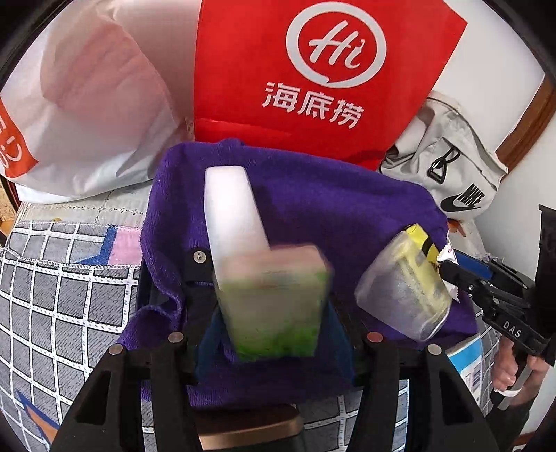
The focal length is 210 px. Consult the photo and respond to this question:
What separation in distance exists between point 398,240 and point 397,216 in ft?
0.238

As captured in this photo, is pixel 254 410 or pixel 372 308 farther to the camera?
pixel 372 308

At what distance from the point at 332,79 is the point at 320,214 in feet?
0.442

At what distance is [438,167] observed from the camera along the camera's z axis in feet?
0.730

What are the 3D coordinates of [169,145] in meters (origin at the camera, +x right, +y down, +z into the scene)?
(-0.107, -0.098, 0.183)

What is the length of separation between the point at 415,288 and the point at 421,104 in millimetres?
191

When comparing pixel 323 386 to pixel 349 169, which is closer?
pixel 323 386

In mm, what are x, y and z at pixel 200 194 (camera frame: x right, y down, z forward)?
(-66, -42, 180)

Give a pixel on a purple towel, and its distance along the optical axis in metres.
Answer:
(312, 208), 0.215 metres

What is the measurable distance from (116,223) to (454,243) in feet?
1.586

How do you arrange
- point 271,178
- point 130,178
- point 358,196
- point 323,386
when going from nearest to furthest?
point 323,386
point 130,178
point 271,178
point 358,196

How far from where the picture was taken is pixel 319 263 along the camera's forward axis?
0.342 ft

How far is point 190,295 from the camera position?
5.59 inches

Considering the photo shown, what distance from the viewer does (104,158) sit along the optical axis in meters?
0.126

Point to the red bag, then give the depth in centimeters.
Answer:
(312, 76), 13.9 centimeters

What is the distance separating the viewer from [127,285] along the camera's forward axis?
13.8cm

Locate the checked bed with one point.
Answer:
(62, 278)

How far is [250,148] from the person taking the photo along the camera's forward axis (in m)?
0.187

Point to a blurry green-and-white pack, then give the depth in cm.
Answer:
(278, 306), 9.9 cm

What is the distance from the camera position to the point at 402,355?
0.063 m

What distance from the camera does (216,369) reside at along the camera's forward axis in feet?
0.400
